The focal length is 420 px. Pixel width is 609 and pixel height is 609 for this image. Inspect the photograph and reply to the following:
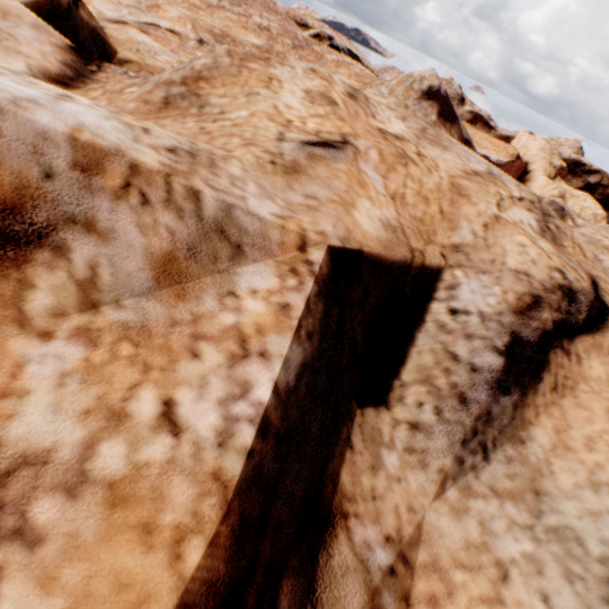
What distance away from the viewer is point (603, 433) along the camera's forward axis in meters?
5.28

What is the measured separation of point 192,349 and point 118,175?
160 cm

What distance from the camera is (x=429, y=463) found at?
4.57 metres

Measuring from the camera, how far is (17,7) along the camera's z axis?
277 inches

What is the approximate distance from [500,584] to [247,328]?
3.40 m

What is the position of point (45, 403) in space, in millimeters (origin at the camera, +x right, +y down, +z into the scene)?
(-1611, 612, 2478)

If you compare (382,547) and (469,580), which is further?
(469,580)

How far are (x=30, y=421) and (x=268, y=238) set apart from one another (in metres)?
2.34

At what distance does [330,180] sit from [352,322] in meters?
1.69

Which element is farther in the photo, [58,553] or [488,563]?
[488,563]

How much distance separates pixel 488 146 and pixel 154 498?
45.0 metres

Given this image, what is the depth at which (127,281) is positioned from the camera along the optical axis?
3146 millimetres

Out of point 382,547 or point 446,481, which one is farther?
point 446,481

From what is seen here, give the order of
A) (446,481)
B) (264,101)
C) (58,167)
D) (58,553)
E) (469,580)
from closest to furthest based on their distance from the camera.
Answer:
(58,553) → (58,167) → (469,580) → (446,481) → (264,101)

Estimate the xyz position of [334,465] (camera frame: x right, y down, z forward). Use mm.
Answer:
(236, 1384, 3747)

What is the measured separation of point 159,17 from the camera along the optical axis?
1542cm

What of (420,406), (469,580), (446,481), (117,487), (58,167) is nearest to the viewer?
(117,487)

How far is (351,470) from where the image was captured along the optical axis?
13.0 feet

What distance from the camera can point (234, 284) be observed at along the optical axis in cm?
348

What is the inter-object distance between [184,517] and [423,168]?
5866 mm

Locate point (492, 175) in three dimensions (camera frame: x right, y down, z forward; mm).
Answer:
(3298, -2316, 7750)

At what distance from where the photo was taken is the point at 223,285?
344cm

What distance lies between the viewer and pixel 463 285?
18.6 ft
